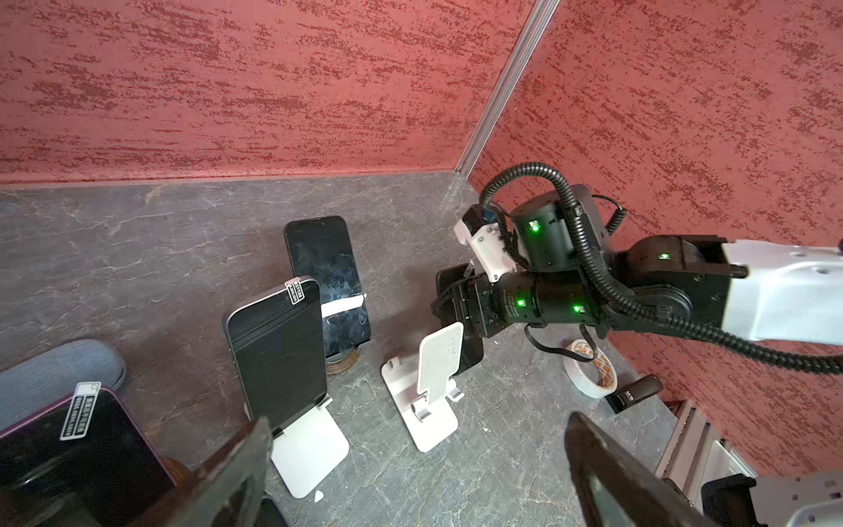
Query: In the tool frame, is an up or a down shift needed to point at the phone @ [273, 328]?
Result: down
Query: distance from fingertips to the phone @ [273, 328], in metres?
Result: 0.17 metres
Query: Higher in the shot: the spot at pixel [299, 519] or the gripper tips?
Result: the gripper tips
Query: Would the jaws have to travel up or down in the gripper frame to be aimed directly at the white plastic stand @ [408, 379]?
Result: down
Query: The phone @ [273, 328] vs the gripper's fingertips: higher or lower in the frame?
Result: higher
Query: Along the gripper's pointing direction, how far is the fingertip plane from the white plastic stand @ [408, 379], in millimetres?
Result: 232 millimetres
